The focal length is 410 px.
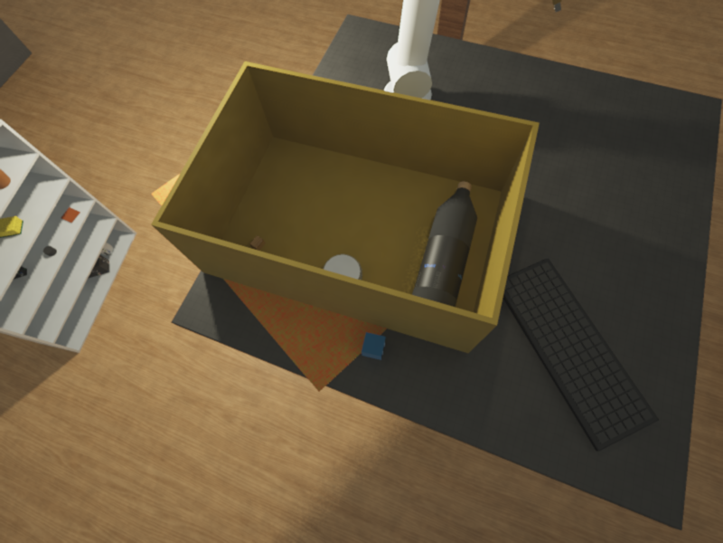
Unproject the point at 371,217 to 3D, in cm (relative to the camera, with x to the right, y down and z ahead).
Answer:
(2.4, -12.4, 93.9)

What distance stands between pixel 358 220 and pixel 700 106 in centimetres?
91.1

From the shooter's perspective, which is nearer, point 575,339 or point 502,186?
point 575,339

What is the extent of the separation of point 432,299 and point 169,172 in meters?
1.825

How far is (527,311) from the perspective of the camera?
830 mm

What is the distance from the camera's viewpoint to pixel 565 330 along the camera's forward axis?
808 millimetres

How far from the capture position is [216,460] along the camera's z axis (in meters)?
1.569

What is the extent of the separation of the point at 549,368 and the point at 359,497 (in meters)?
1.028

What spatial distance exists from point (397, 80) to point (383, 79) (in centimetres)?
18.9

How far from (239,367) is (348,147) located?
1.107 meters

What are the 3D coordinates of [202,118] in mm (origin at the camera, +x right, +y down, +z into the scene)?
(-865, -835, 2220)

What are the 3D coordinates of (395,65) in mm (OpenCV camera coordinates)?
(79, -478, 947)

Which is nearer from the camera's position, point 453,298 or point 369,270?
point 453,298

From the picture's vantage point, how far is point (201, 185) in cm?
80.4

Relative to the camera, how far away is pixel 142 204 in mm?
2028

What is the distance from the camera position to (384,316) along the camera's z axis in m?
0.764

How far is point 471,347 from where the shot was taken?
0.767 m

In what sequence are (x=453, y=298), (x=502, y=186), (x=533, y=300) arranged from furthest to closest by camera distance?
(x=502, y=186), (x=533, y=300), (x=453, y=298)

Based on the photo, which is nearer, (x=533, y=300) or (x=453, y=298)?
(x=453, y=298)

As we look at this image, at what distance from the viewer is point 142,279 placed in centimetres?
187.3

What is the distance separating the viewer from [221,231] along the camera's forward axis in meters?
0.925

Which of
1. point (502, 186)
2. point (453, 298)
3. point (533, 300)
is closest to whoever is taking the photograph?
point (453, 298)

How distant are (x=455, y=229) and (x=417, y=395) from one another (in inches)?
13.20
